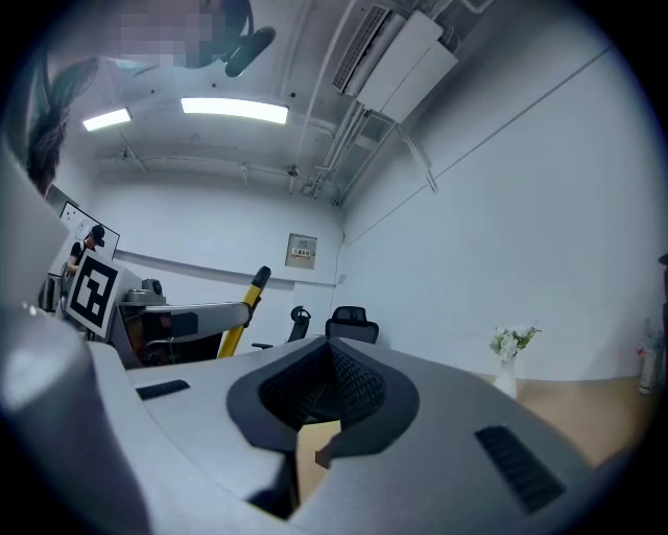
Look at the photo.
Question: What depth would a depth sensor at the camera report for the knife @ x=252, y=294?
Answer: Approximately 0.16 m.

Question: Which of point x=231, y=170 and point x=437, y=150 is at the front, depth-wise?
Answer: Point x=437, y=150.

Question: distance from camera to point x=338, y=212?
Answer: Approximately 2.91 m.

Question: Q: distance between point x=338, y=212 and the knife @ x=252, y=294?
Answer: Approximately 2.93 m.

Question: Depth of point x=214, y=331 from the viewer?
Answer: Approximately 0.12 m.

Question: Out of point x=368, y=133 and point x=330, y=182, which one is the farther away?
Answer: Point x=330, y=182.

Question: Please tell me the depth of point x=290, y=120 as seen from the camera.
Answer: Approximately 1.56 m.

